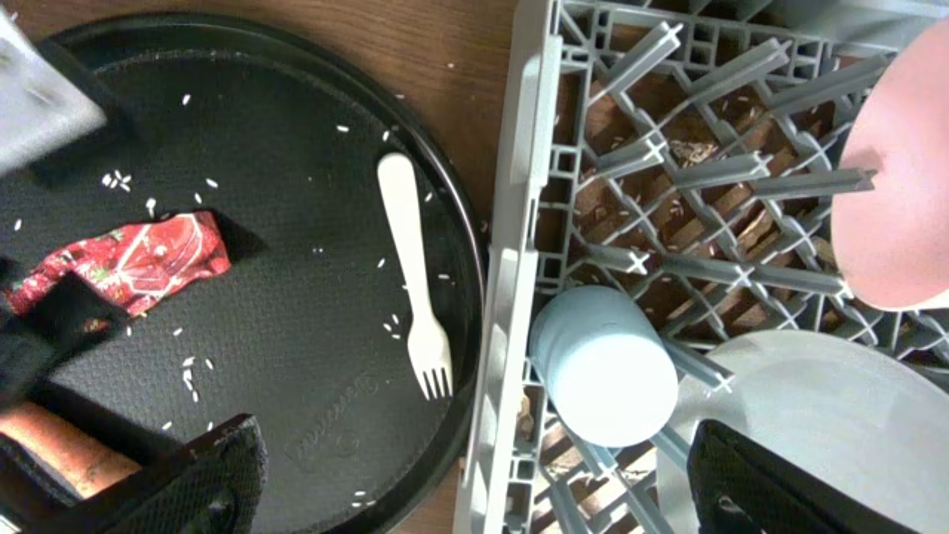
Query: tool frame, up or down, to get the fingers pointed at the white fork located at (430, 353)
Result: down
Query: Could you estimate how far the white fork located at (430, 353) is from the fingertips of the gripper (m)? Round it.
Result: 0.22 m
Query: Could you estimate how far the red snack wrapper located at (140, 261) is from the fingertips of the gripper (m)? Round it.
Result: 0.29 m
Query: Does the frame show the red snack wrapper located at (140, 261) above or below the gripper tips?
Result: above
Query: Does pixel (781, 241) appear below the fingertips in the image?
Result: no
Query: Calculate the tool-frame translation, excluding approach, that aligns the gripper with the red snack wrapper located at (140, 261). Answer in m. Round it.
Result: 0.21 m left, 0.05 m down
